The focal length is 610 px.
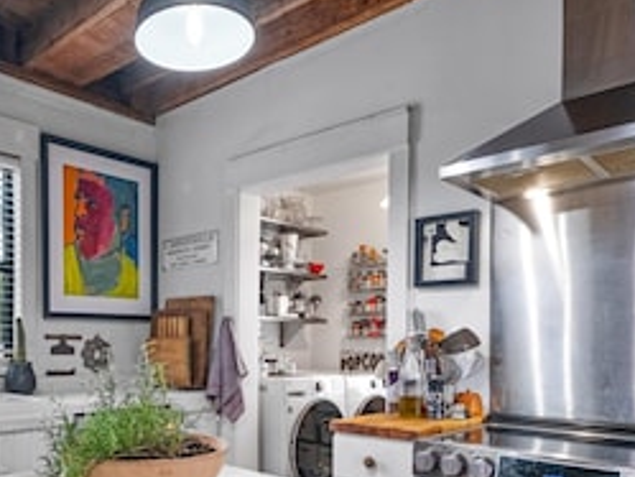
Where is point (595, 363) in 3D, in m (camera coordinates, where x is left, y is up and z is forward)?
(-0.96, -0.48, 2.45)

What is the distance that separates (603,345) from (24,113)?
9.74ft

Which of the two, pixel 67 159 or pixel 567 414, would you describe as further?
pixel 67 159

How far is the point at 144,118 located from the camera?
4.01 m

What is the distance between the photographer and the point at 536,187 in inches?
102

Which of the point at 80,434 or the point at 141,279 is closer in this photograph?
the point at 80,434

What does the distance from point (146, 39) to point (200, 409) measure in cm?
221

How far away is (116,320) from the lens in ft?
11.8

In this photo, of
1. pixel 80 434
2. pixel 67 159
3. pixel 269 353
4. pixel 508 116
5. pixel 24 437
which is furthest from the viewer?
pixel 269 353

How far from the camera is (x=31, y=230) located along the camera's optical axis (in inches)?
126

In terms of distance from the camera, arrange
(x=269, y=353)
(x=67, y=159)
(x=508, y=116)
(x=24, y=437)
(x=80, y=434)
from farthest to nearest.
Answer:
(x=269, y=353)
(x=67, y=159)
(x=508, y=116)
(x=24, y=437)
(x=80, y=434)

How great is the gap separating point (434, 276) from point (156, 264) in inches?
74.3

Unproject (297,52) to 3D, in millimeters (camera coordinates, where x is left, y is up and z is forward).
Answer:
(163, 926, 3456)

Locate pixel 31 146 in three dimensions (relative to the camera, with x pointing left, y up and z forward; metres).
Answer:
(1.60, 0.51, 3.27)

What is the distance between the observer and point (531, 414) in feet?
8.21

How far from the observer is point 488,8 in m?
2.91

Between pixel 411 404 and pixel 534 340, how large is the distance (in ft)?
1.67

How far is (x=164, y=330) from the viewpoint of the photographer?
142 inches

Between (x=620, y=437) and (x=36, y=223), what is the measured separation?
287 cm

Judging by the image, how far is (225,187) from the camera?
365 centimetres

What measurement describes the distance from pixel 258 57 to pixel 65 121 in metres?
1.16

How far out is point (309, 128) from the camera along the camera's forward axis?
3360mm

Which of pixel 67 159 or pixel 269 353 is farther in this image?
pixel 269 353
